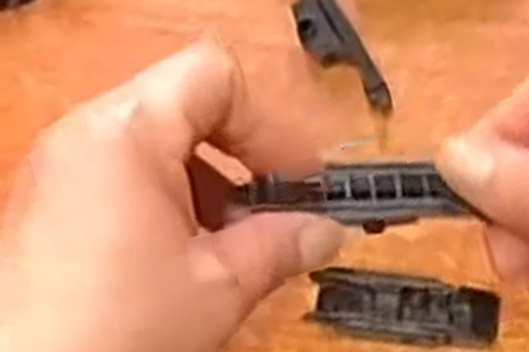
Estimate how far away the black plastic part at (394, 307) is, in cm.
41.8
